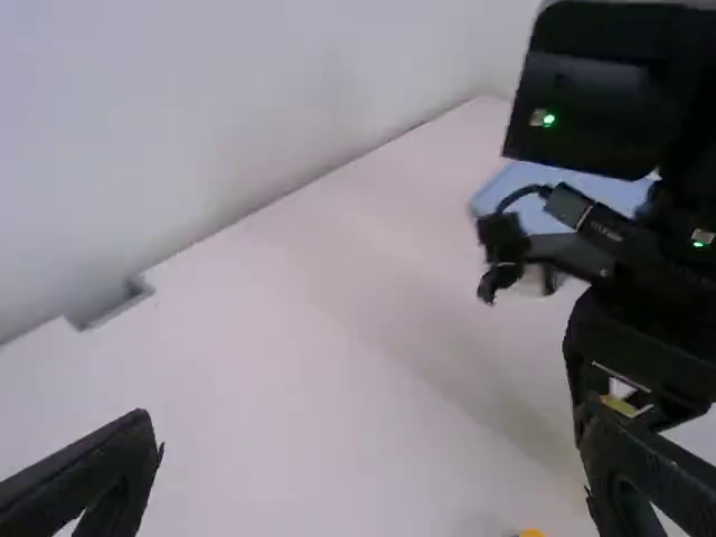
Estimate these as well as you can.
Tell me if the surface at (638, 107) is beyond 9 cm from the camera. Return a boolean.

True

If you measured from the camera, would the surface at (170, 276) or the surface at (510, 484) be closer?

surface at (510, 484)

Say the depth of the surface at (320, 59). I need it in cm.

49

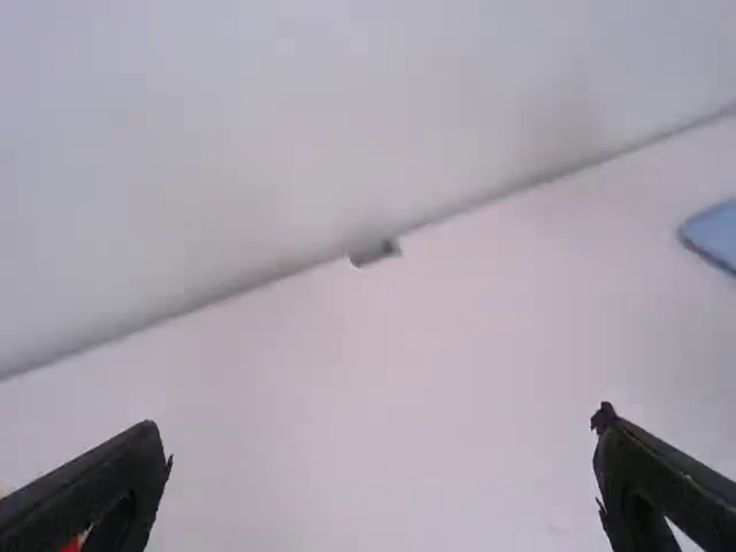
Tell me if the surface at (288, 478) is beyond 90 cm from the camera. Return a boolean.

False

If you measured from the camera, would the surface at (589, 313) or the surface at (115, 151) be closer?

surface at (115, 151)

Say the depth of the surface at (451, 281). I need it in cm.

53

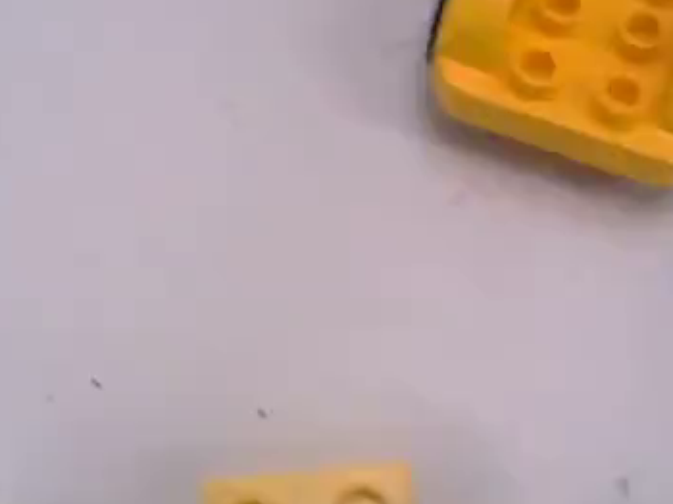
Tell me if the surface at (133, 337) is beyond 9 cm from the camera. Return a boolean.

True

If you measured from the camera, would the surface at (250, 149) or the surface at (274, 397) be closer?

surface at (274, 397)

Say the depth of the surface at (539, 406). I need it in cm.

14

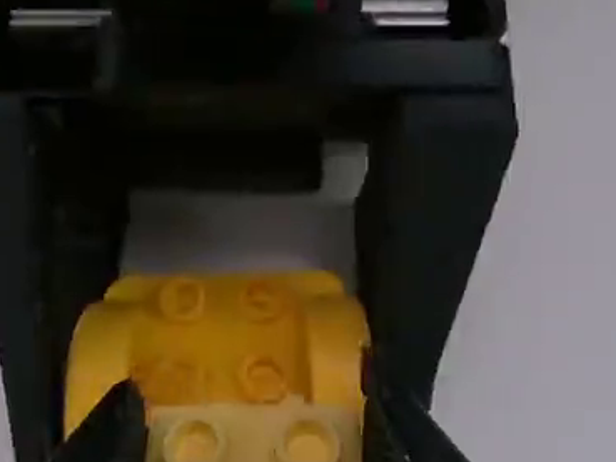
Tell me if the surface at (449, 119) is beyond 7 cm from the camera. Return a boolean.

True

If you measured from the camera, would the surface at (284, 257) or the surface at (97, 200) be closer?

surface at (97, 200)

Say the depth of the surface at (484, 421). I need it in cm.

15

